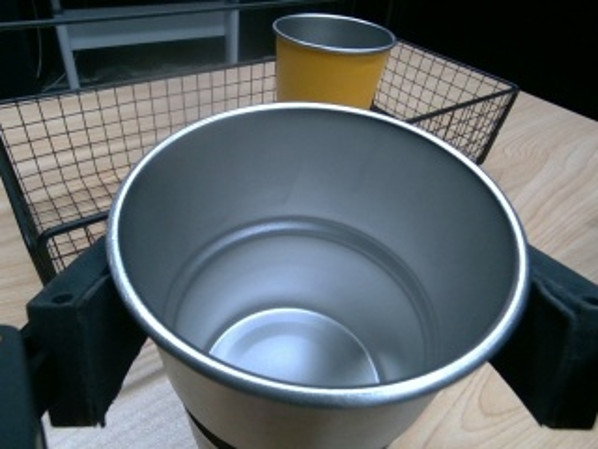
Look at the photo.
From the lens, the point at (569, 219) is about 14 in away.
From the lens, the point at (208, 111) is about 17 in away.
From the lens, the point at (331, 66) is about 10 in away.
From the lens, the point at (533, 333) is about 3 in away.
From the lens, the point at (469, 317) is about 3 in away.
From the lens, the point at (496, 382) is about 9 in away.
